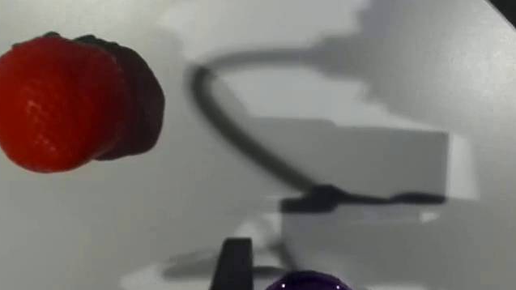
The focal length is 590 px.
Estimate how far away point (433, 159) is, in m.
0.233
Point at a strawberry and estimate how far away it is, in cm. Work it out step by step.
Location: (74, 100)
Endpoints: (57, 35), (88, 161)
Size in the image = sqrt((88 - 57)^2 + (161 - 35)^2) = 130 px
Actual size ≈ 4.3 cm
Depth = focal length * actual size / size in the image = 590 * 4.3 / 130 = 19.5 cm
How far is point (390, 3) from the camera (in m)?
0.217
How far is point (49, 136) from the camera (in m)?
0.181
